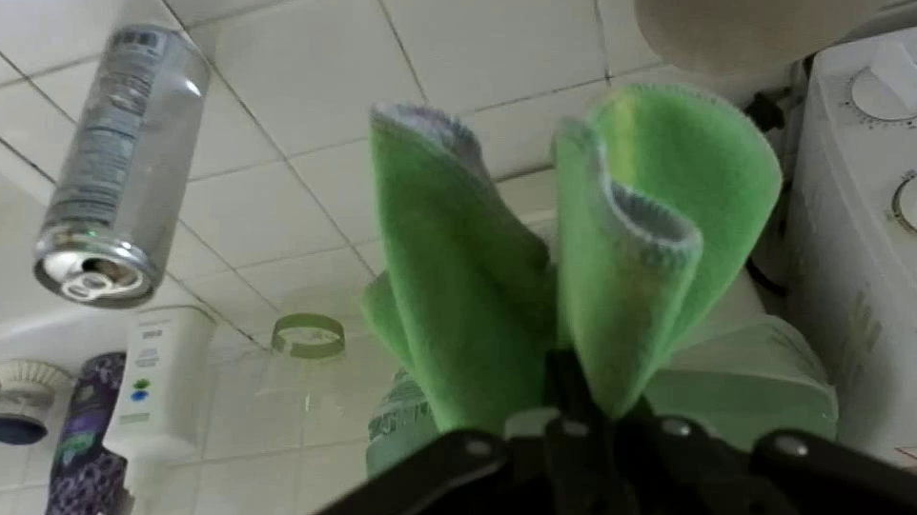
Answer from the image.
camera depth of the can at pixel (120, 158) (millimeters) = 332
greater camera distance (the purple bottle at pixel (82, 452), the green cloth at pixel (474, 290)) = purple bottle
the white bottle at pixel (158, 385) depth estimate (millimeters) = 612
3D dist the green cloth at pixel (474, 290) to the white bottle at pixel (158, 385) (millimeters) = 520
